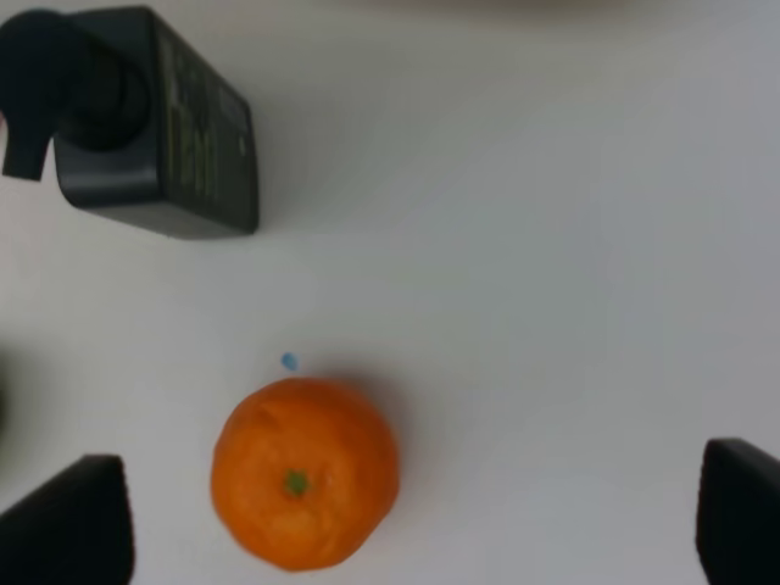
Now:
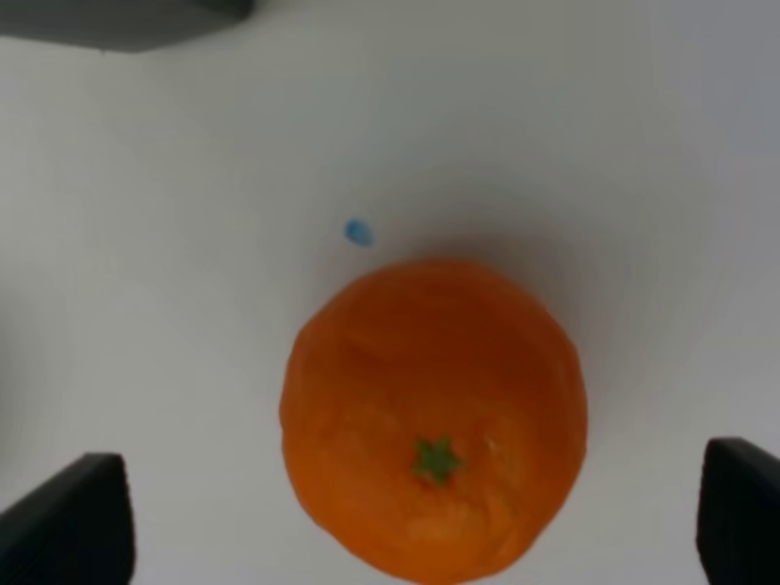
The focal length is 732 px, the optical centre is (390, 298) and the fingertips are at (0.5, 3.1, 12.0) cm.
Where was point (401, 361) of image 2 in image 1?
[286, 423]
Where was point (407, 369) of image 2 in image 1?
[288, 428]
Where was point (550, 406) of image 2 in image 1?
[368, 463]
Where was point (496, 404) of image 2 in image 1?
[334, 454]
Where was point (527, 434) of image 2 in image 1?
[348, 473]
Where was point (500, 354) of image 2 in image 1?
[345, 429]
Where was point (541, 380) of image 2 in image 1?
[366, 448]
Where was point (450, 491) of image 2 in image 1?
[300, 503]
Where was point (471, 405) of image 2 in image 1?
[319, 451]
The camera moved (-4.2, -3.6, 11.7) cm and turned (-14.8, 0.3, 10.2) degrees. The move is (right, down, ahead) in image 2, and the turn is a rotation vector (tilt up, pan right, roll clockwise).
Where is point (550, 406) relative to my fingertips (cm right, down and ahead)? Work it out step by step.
Same point in image 1: (368, 463)
Lens distortion: small
Corrected for the turn = (368, 463) rotated by (14.8, -0.3, -10.2) degrees = (377, 274)
Shift in x = 377 − 550 = -173 px
Pixels from centre = 377 − 390 = -13 px
Depth = (focal length × move right − pixels from centre × move ahead) / shift = (732 × (-4.2) − (-13) × 11.7) / (-173) = (-3074.4 − (-152.1)) / (-173) = -2922.3 / (-173) = 16.9 cm
Right of the camera = (x − centre x) × depth / focal length = (550 − 390) × 16.9 / 732 = 3.7 cm
Down from the camera = (y − centre y) × depth / focal length = (406 − 298) × 16.9 / 732 = 2.5 cm
From the fingertips = (right, down, depth) − fingertips = (3.7, 2.5, 16.9) − (0.5, 3.1, 12.0) = (3.2, -0.6, 4.9) cm
Is that point where the fingertips would close? no
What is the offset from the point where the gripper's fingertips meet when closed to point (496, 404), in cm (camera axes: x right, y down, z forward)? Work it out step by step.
Same point in image 1: (334, 454)
Lens distortion: small
Corrected for the turn = (334, 454) rotated by (14.8, -0.3, -10.2) degrees = (343, 271)
Shift in x = 343 − 496 = -153 px
Pixels from centre = 343 − 390 = -47 px
Depth = (focal length × move right − pixels from centre × move ahead) / shift = (732 × (-4.2) − (-47) × 11.7) / (-153) = (-3074.4 − (-549.9)) / (-153) = -2524.5 / (-153) = 16.5 cm
Right of the camera = (x − centre x) × depth / focal length = (496 − 390) × 16.5 / 732 = 2.4 cm
Down from the camera = (y − centre y) × depth / focal length = (404 − 298) × 16.5 / 732 = 2.4 cm
From the fingertips = (right, down, depth) − fingertips = (2.4, 2.4, 16.5) − (0.5, 3.1, 12.0) = (1.9, -0.7, 4.5) cm
Is that point where the fingertips would close? no
